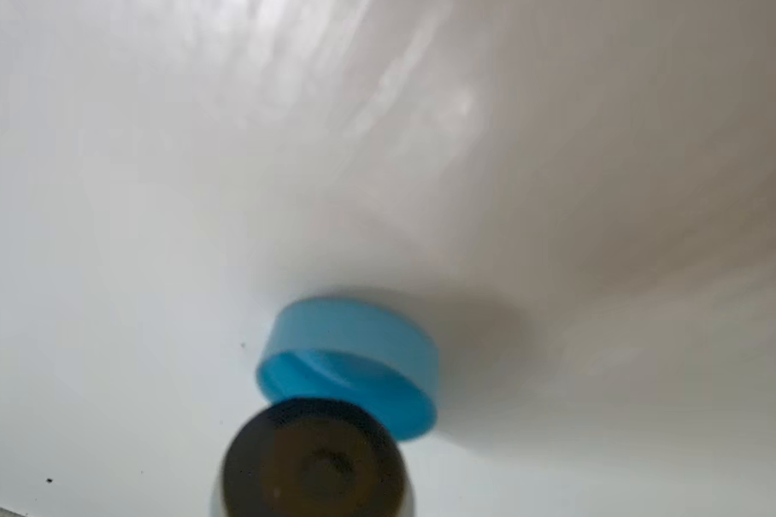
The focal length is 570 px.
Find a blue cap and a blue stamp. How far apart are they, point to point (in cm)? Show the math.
Blue cap: at (346, 373), depth ≈ 7.3 cm
Blue stamp: at (317, 484), depth ≈ 6.6 cm
Offset in the image plane ≈ 1.1 cm
Depth offset = 7.3 - 6.6 = 0.7 cm
Distance = sqrt(offset in the image plane^2 + depth offset^2) = sqrt(1.1^2 + 0.7^2) = 1.3 cm
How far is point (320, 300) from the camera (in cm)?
7.4
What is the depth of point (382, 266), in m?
0.069
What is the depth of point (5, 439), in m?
0.151
